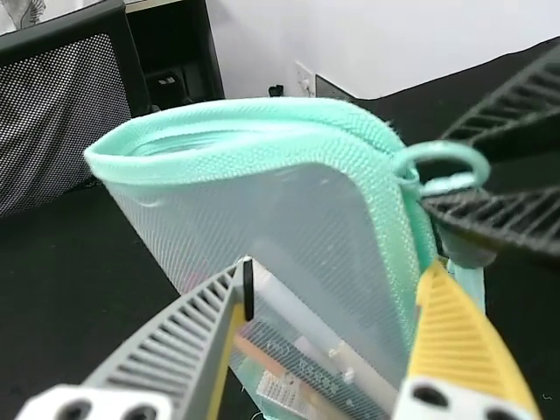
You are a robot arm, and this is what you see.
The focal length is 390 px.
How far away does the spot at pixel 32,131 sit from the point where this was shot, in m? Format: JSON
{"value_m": 0.548}
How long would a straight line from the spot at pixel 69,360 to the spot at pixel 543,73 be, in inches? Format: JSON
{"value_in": 14.9}
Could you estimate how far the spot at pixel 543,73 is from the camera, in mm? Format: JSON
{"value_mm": 107}
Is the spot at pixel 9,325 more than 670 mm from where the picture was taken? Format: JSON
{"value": false}
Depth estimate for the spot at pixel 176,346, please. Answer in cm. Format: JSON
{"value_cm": 9.8}
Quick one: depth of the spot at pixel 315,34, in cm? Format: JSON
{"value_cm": 137.7}
